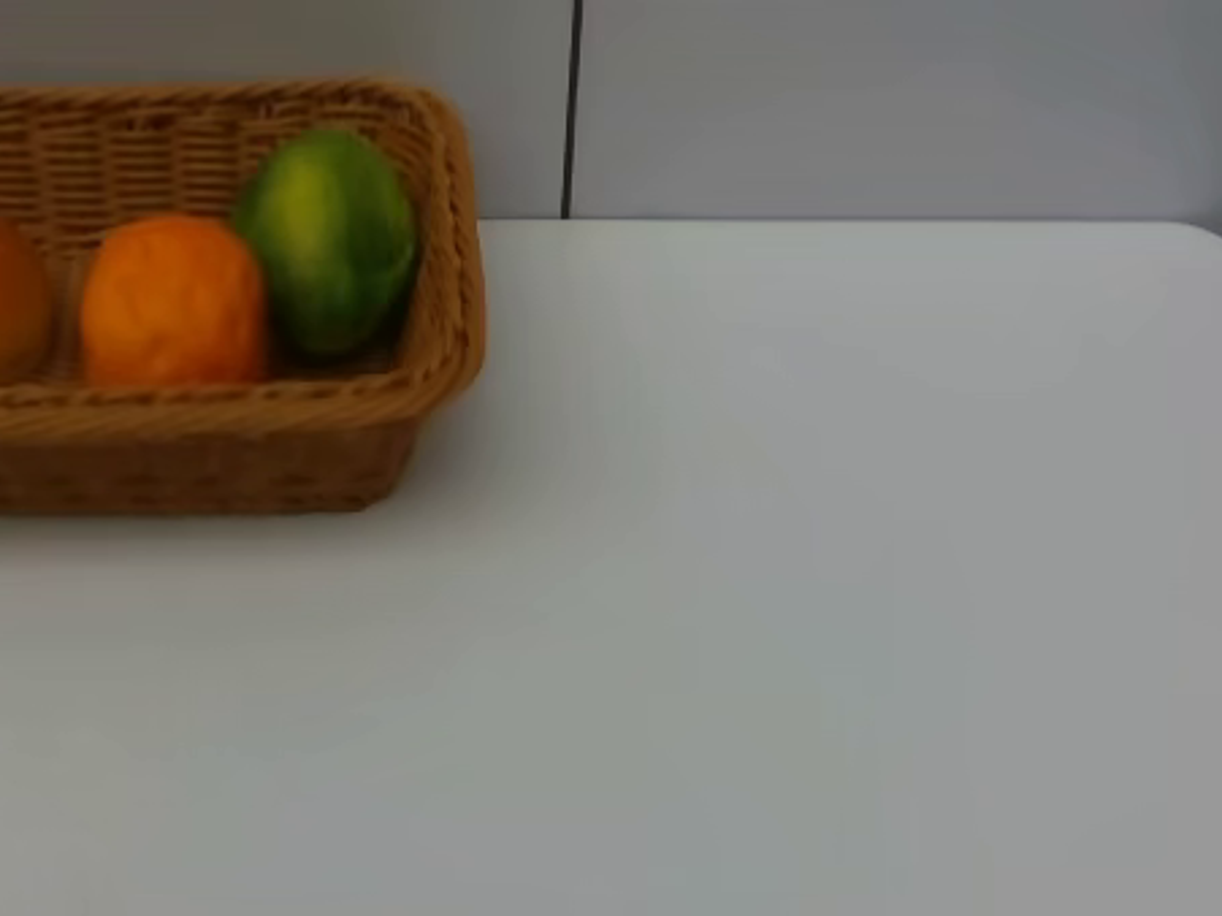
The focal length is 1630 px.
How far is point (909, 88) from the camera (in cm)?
61.5
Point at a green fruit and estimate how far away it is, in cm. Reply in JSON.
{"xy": [326, 215], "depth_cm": 53.8}
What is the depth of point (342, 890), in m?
0.443
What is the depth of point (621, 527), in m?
0.539
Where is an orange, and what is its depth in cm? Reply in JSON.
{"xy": [177, 283], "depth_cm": 49.5}
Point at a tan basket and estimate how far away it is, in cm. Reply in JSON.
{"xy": [44, 453], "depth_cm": 49.8}
